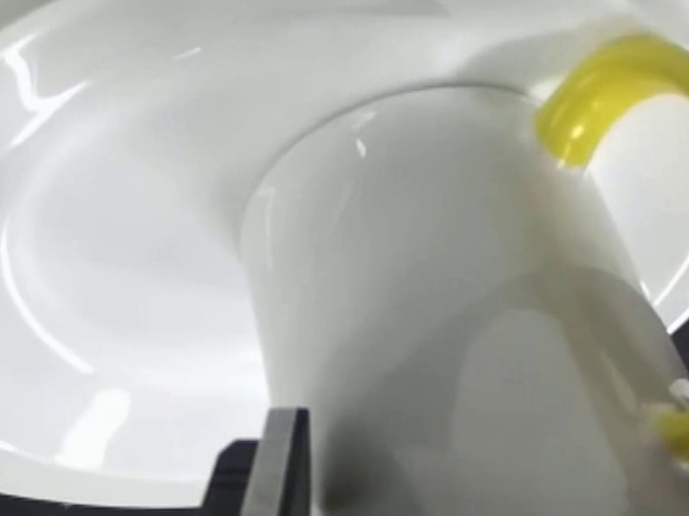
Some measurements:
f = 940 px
Of the point at <28, 126> and the point at <179, 279>, the one in front from the camera's view is the point at <28, 126>.
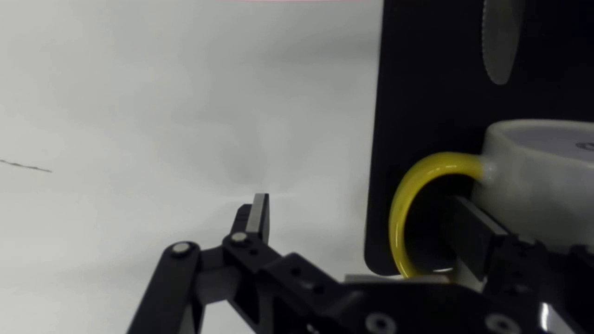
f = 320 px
Of the yellow handle near <399, 208> and the point at <271, 16>, the one in front from the camera's view is the point at <271, 16>.
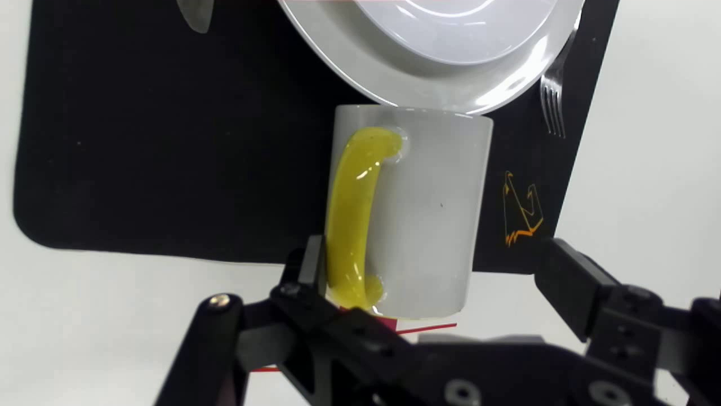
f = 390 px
Of the black mat near <169, 158> and the point at <295, 283>, the one in front from the camera's view is the point at <295, 283>.
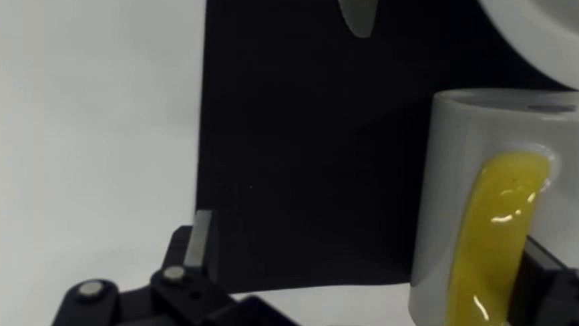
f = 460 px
Of the mat near <298, 133> and the point at <75, 140>, the one in front from the camera's view is the point at <75, 140>.
